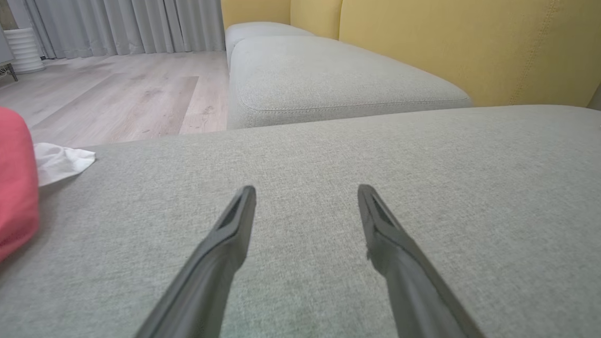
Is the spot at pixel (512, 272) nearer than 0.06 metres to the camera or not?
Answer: No
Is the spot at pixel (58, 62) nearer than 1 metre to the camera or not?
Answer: No
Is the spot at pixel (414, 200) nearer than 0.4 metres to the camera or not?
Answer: Yes
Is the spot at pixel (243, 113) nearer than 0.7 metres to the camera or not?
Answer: Yes
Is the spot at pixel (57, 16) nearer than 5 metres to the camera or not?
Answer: Yes
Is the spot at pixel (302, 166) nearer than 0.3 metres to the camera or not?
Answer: Yes
